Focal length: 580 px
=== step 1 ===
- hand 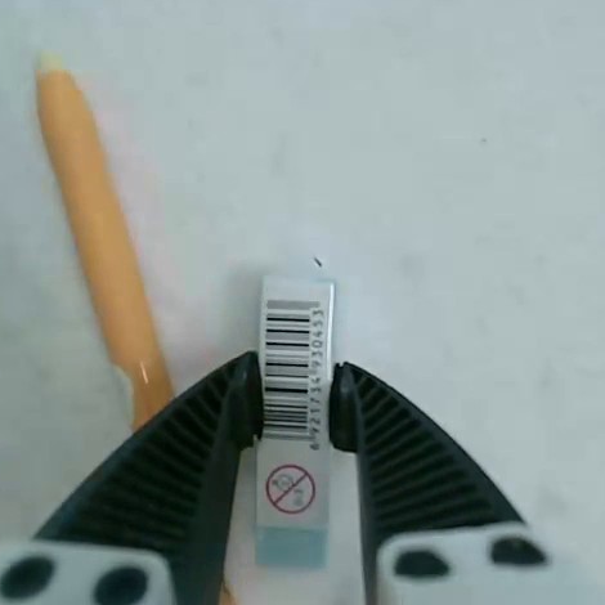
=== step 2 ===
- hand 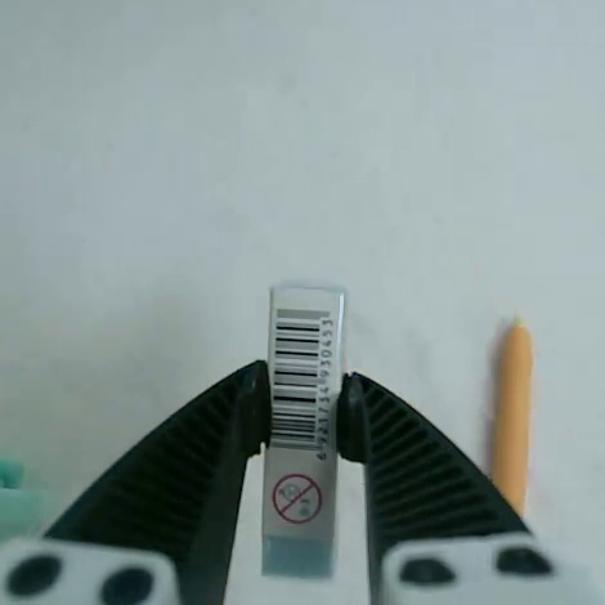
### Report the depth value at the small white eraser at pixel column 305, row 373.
135 millimeters

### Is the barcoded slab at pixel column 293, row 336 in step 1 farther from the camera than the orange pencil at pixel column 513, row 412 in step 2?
nope

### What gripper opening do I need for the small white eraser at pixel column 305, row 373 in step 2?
15 millimeters

